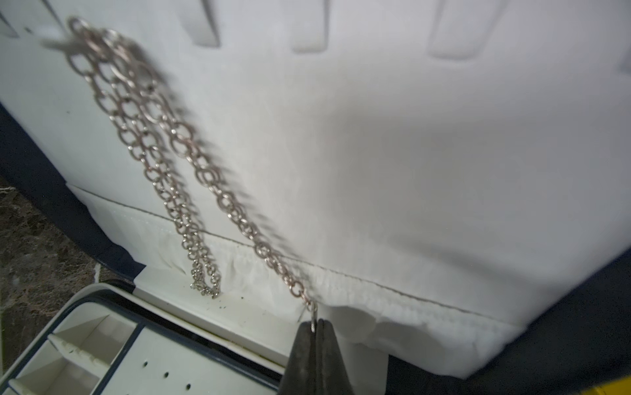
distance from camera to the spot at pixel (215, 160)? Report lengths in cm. 7.3 cm
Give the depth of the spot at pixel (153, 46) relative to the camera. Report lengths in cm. 5.6 cm
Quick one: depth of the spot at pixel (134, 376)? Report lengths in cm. 11.9 cm
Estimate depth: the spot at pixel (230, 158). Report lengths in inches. 2.8 in
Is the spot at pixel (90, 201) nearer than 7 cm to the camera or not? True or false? false
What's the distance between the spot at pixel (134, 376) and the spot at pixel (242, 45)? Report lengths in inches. 6.3 in
